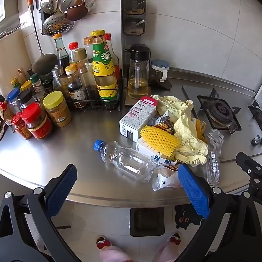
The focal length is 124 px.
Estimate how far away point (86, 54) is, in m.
0.311
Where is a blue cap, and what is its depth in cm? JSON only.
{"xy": [98, 144], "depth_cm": 30.3}
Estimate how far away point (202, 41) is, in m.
0.413
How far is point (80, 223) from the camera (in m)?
0.790
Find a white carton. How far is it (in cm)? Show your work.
Position in the image: (138, 117)
Endpoints: (129, 110), (147, 123)
Apparent size = sqrt((147 - 129)**2 + (123 - 110)**2) = 22 px
Real size ~ 6.3 cm
Distance from the camera = focal length * real size / apparent size = 124 * 6.3 / 22 = 35.5 cm
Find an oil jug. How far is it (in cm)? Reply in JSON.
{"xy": [138, 74], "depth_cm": 35.1}
